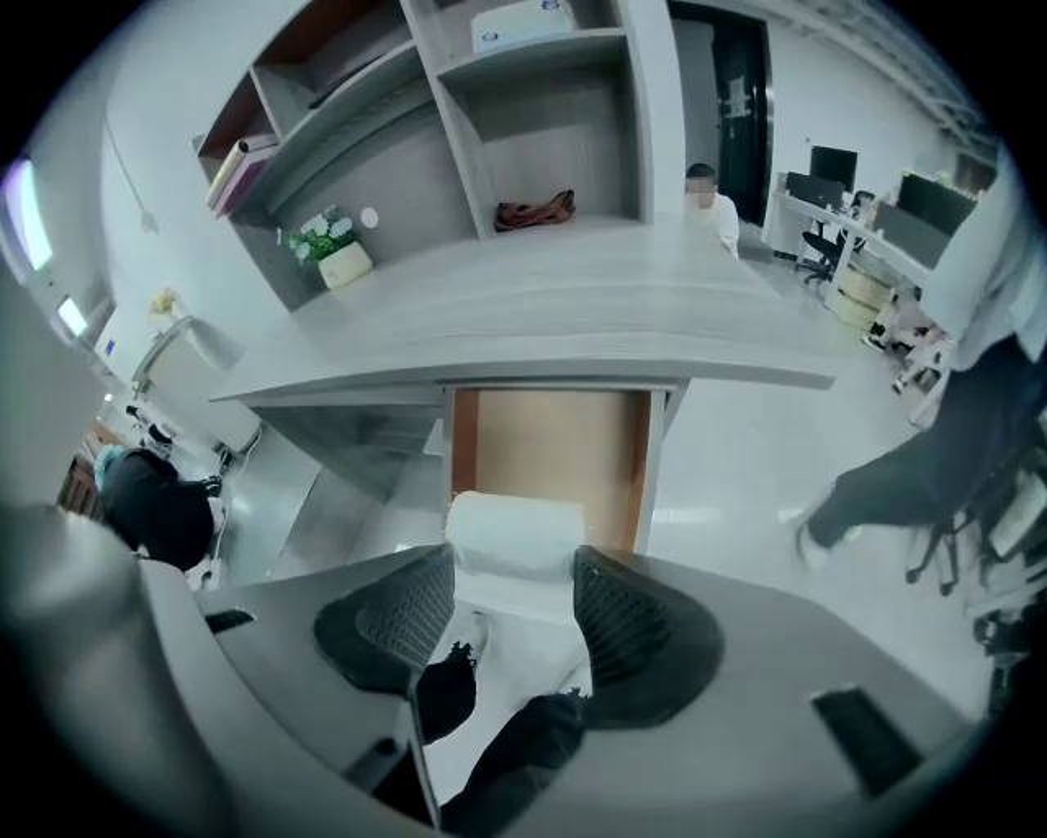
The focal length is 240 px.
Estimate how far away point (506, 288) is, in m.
0.19
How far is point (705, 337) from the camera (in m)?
0.11
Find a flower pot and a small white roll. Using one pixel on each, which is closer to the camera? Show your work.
Flower pot: pixel (350, 262), depth ≈ 42.5 cm
Small white roll: pixel (496, 534), depth ≈ 8.1 cm
Depths: 8.1 < 42.5
Closer to the camera: small white roll
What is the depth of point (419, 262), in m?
0.34
